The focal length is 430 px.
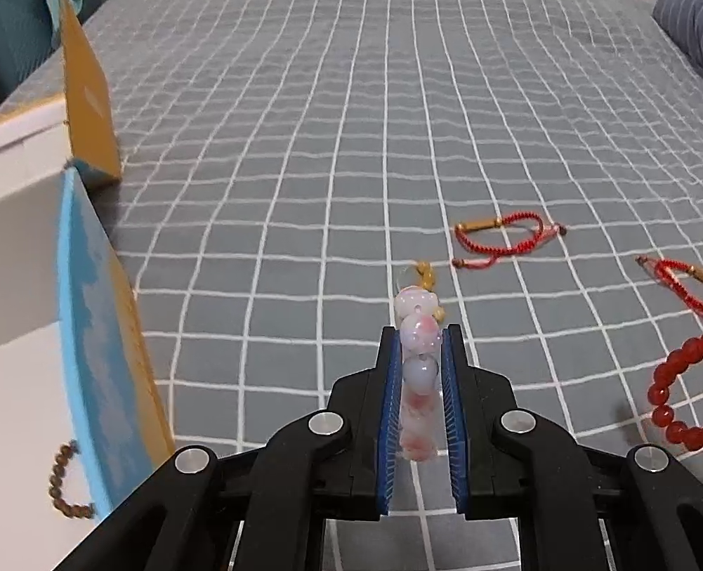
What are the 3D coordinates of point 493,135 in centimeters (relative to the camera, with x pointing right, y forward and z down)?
(15.9, 44.9, -17.0)

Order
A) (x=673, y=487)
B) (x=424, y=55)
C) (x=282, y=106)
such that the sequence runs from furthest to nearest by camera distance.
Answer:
1. (x=424, y=55)
2. (x=282, y=106)
3. (x=673, y=487)

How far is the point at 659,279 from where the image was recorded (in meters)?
0.295

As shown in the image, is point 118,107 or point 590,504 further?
point 118,107

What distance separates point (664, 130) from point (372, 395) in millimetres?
637

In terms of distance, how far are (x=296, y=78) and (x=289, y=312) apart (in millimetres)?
404

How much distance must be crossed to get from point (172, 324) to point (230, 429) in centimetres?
9.2

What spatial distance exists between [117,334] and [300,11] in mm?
745

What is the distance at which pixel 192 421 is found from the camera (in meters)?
0.243

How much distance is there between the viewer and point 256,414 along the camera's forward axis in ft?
0.804

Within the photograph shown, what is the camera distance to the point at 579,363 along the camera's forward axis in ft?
0.833

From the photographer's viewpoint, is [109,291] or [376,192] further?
[376,192]

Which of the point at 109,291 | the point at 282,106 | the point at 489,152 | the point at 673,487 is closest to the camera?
the point at 673,487

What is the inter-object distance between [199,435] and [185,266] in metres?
0.138

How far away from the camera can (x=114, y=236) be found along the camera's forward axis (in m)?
0.347

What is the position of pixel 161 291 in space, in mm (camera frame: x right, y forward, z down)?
(-145, 307, 7)

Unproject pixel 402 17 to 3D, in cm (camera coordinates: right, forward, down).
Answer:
(8.2, 70.7, -50.7)

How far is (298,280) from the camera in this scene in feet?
1.020

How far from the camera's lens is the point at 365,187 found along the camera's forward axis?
0.384m

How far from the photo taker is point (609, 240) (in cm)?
32.8

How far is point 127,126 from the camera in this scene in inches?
19.38

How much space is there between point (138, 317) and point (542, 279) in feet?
0.993

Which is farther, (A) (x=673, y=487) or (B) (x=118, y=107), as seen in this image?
(B) (x=118, y=107)
